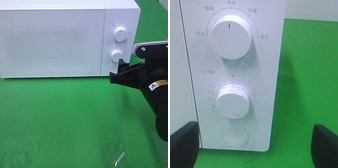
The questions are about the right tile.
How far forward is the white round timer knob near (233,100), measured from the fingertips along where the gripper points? Approx. 0.084m.
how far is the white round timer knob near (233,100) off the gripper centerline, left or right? Left 0.024m.
